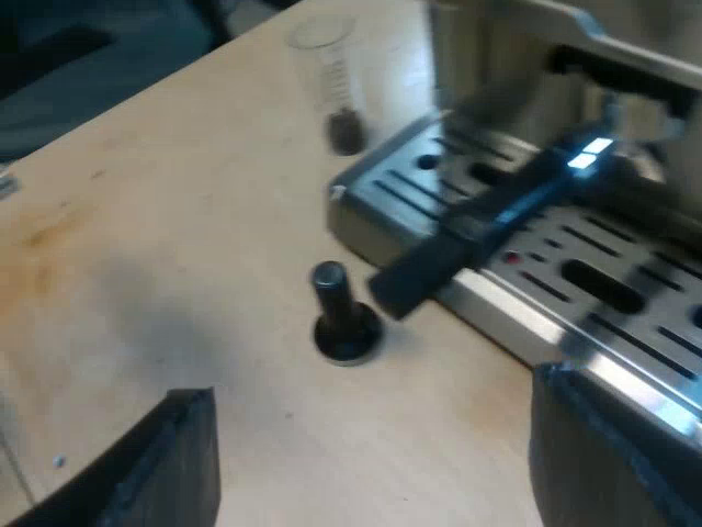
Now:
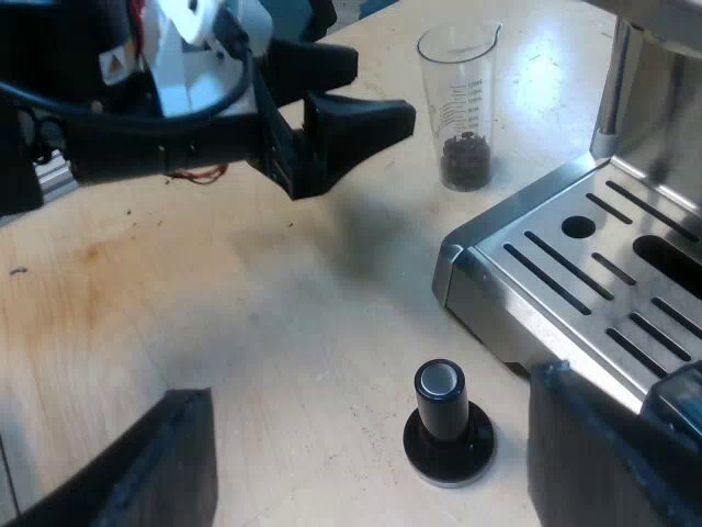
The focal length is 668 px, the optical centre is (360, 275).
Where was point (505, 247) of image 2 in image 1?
[374, 182]
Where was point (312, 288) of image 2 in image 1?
[230, 242]
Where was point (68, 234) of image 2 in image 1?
[11, 228]
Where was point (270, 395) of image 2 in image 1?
[203, 325]
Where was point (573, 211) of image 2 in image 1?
[423, 151]
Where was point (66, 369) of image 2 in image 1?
[26, 331]
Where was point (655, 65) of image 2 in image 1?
[463, 32]
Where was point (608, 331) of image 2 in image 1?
hidden
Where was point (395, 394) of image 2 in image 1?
[304, 309]
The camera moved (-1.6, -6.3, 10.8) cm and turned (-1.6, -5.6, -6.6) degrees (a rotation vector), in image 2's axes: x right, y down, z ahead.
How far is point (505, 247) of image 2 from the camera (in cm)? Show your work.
Match in image 1: (374, 182)
Lens distortion: small
Corrected for the turn = (374, 182) rotated by (1.6, 5.6, 6.6) degrees = (452, 168)
Disparity in y = 168 − 247 = -79 px
Pixels from centre = 168 − 275 = -107 px
Depth = (focal length × move down − pixels from centre × move ahead) / disparity = (668 × (-6.3) − (-107) × 10.8) / (-79) = (-4208.4 − (-1155.6)) / (-79) = -3052.8 / (-79) = 38.6 cm
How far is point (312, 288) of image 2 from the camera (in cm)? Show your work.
Match in image 1: (230, 242)
Lens distortion: small
Corrected for the turn = (230, 242) rotated by (1.6, 5.6, 6.6) degrees = (302, 213)
Disparity in y = 213 − 288 = -75 px
Pixels from centre = 213 − 275 = -62 px
Depth = (focal length × move down − pixels from centre × move ahead) / disparity = (668 × (-6.3) − (-62) × 10.8) / (-75) = (-4208.4 − (-669.6)) / (-75) = -3538.8 / (-75) = 47.2 cm
